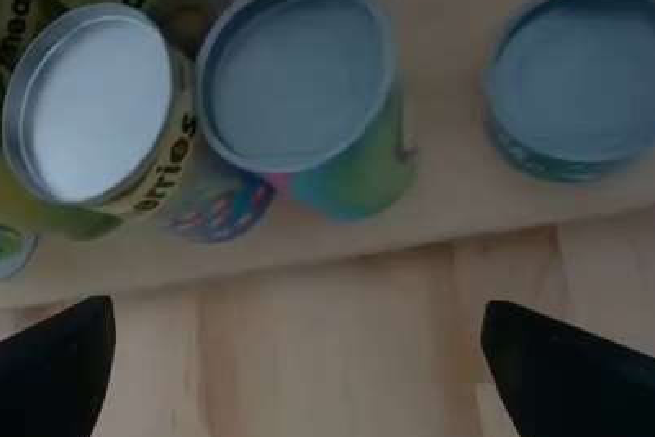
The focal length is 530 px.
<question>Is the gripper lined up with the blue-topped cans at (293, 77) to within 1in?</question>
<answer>No</answer>
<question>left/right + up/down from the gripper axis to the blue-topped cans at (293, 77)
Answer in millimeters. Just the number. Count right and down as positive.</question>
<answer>(-1, -45)</answer>
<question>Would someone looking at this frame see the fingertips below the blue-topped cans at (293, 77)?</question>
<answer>Yes</answer>
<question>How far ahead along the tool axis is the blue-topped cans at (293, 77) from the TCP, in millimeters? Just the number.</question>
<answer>86</answer>
